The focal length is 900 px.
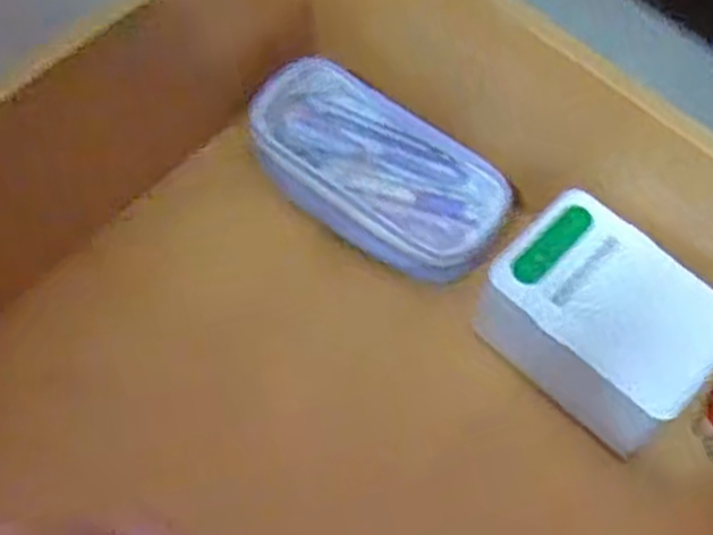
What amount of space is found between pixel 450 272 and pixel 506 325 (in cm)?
6.7

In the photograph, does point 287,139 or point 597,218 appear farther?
point 287,139

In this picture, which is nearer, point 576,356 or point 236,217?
point 576,356

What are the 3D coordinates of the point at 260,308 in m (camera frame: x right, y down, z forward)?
(-0.078, 0.034, 0.736)

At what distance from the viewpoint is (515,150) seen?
0.687 metres

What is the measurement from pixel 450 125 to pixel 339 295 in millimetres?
163

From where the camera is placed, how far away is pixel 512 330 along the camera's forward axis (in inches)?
24.64

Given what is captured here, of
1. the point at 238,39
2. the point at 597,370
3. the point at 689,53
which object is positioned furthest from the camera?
the point at 689,53

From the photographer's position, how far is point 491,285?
2.007 feet

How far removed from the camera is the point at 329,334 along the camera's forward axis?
737mm

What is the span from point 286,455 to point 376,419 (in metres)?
0.080

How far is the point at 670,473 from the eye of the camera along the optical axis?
25.20 inches

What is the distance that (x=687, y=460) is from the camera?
2.085ft

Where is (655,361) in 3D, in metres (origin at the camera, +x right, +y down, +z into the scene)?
(0.199, 0.062, 0.593)

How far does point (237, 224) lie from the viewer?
725 millimetres

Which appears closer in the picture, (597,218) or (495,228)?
(597,218)

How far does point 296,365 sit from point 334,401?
0.043 metres

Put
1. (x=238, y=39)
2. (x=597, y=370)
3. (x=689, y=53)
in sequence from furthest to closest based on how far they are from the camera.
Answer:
(x=689, y=53)
(x=238, y=39)
(x=597, y=370)

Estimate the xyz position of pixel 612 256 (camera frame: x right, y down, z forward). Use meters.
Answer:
(0.177, -0.007, 0.616)

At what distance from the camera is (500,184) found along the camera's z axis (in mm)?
694

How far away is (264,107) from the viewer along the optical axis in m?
0.700

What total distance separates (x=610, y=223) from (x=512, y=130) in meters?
0.108

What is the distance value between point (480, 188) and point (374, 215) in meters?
0.086
